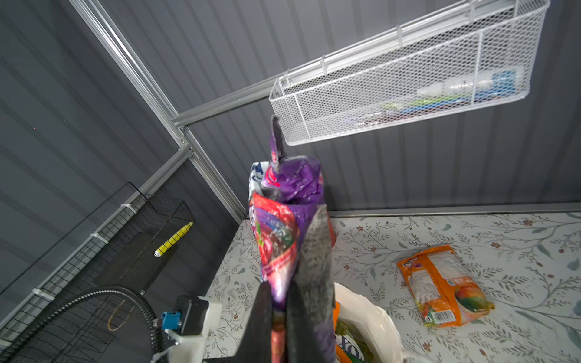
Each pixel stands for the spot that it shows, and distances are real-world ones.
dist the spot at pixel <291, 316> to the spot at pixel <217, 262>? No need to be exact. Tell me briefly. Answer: About 33 inches, straight-line.
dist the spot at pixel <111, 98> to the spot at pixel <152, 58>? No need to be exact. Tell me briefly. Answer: About 6 inches, straight-line.
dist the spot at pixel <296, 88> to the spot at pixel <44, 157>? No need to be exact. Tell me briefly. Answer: About 22 inches, straight-line.
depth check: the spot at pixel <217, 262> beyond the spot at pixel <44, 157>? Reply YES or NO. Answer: YES
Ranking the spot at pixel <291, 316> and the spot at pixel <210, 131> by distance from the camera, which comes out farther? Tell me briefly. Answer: Looks like the spot at pixel <210, 131>.
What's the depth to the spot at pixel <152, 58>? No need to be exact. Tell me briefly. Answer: Close to 23 inches.
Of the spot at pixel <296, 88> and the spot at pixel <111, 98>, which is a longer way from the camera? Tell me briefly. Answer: Farther: the spot at pixel <111, 98>
